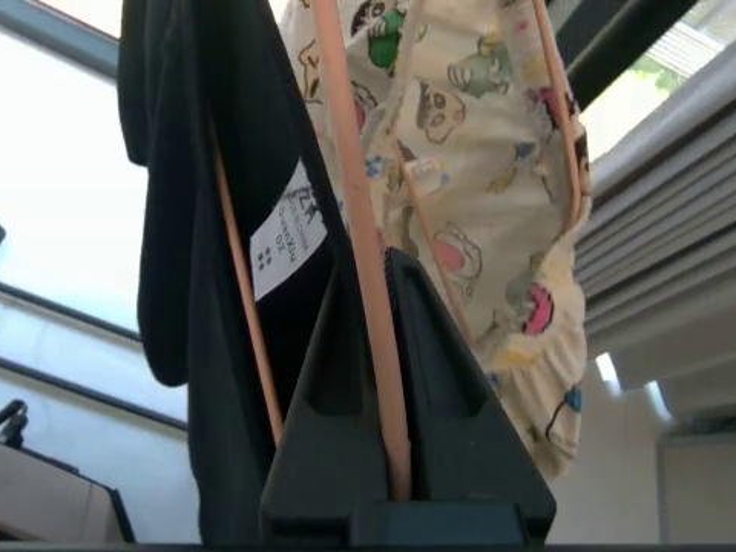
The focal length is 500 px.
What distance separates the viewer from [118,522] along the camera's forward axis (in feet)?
2.35

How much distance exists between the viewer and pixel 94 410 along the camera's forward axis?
86.9 cm

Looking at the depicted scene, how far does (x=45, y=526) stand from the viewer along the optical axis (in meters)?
0.64

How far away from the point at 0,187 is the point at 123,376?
0.43 meters

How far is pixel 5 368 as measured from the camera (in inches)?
33.16

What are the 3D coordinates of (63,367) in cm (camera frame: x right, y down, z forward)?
(-56.5, 16.9, 87.7)

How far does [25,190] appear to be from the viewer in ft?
2.98

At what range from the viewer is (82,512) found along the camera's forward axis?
681 millimetres

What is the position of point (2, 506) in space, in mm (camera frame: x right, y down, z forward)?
(-494, 312, 629)

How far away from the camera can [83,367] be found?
88.9 centimetres

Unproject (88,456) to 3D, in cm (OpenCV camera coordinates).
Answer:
(-49.5, 31.8, 83.7)

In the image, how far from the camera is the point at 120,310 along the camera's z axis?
91.4 centimetres

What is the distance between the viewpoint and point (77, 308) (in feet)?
2.91
